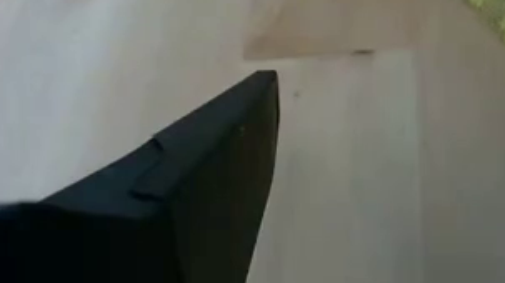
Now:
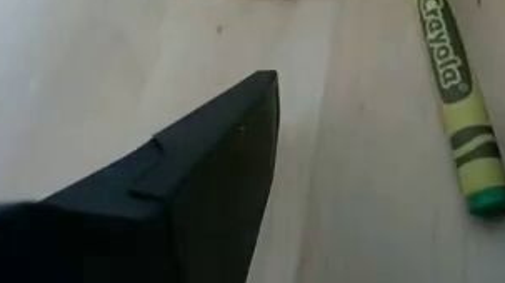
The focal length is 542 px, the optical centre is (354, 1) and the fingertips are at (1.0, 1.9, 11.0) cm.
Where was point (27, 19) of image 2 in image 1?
[97, 101]
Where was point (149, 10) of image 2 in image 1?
[218, 78]
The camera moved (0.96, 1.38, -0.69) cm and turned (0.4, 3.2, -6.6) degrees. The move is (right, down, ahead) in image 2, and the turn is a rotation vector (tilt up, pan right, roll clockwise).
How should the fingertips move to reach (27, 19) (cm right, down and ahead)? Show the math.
Match in image 1: (97, 101)
Lens distortion: small
Corrected for the turn = (97, 101) rotated by (-0.4, -3.2, 6.6) degrees = (48, 75)
Parallax in y = 75 − 19 = 56 px
Pixels from centre = 75 − 1 = 74 px
Depth = (focal length × move down − pixels from centre × move ahead) / parallax = (542 × 1.38 − 74 × (-0.69)) / 56 = (747.96 − (-51.06)) / 56 = 799.02 / 56 = 14.3 cm
Right of the camera = (x − centre x) × depth / focal length = (27 − 354) × 14.3 / 542 = -8.6 cm
Down from the camera = (y − centre y) × depth / focal length = (19 − 1) × 14.3 / 542 = 0.5 cm
Offset = (right, down, depth) − fingertips = (-8.6, 0.5, 14.3) − (1.0, 1.9, 11.0) = (-9.6, -1.4, 3.3) cm
Between the fingers? no
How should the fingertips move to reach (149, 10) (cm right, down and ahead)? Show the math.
Match in image 1: (218, 78)
Lens distortion: small
Corrected for the turn = (218, 78) rotated by (-0.4, -3.2, 6.6) degrees = (177, 65)
Parallax in y = 65 − 10 = 55 px
Pixels from centre = 65 − 1 = 64 px
Depth = (focal length × move down − pixels from centre × move ahead) / parallax = (542 × 1.38 − 64 × (-0.69)) / 55 = (747.96 − (-44.16)) / 55 = 792.12 / 55 = 14.4 cm
Right of the camera = (x − centre x) × depth / focal length = (149 − 354) × 14.4 / 542 = -5.4 cm
Down from the camera = (y − centre y) × depth / focal length = (10 − 1) × 14.4 / 542 = 0.2 cm
Offset = (right, down, depth) − fingertips = (-5.4, 0.2, 14.4) − (1.0, 1.9, 11.0) = (-6.4, -1.7, 3.4) cm
Between the fingers? no
